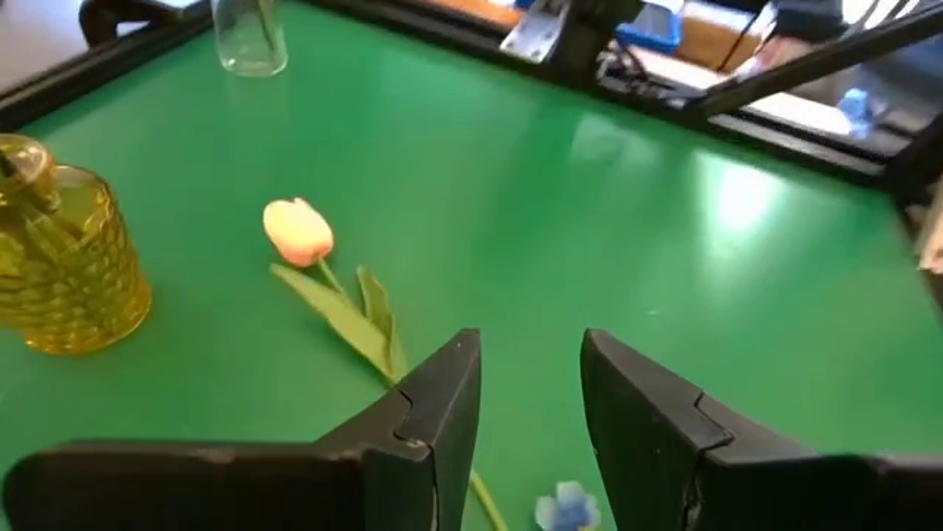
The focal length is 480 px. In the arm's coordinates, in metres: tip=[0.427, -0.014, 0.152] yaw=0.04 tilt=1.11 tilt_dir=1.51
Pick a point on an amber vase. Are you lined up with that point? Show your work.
Amber vase: pixel (55, 266)
Spot straight below the gripper: below the image
Error right in the image ~ -0.181 m
Error up in the image ~ 0.082 m
Image right, in the arm's axes = (cos(yaw), sin(yaw)) = (cos(0.04), sin(0.04)) = (0.999, 0.040)
Image up, in the arm's axes = (-sin(yaw), cos(yaw)) = (-0.040, 0.999)
Move = error right * image right + error up * image up = -0.181 * (0.999, 0.040) + 0.082 * (-0.040, 0.999) = (-0.184, 0.075) m
New position = tip + move = (0.427, -0.014) + (-0.184, 0.075) = (0.243, 0.061) m
Distance to move = sqrt((-0.184)**2 + 0.075**2) = 0.199 m
Lined up (within 0.02 m)? 0.199 >= 0.02, so no
